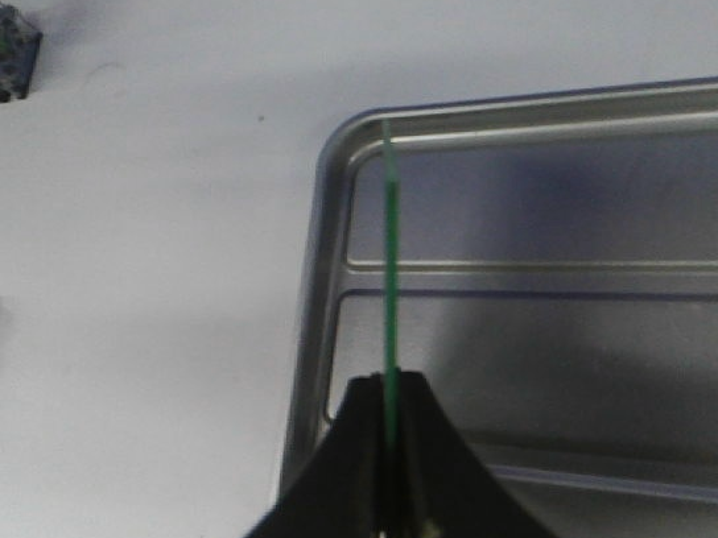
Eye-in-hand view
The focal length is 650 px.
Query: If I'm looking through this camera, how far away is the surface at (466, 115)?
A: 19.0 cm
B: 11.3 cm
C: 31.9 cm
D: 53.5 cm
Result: A
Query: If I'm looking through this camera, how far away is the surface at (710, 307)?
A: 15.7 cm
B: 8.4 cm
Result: A
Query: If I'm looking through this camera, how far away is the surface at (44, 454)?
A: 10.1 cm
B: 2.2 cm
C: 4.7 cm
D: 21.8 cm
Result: D
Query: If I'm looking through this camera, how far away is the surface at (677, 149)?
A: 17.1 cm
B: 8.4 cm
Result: A
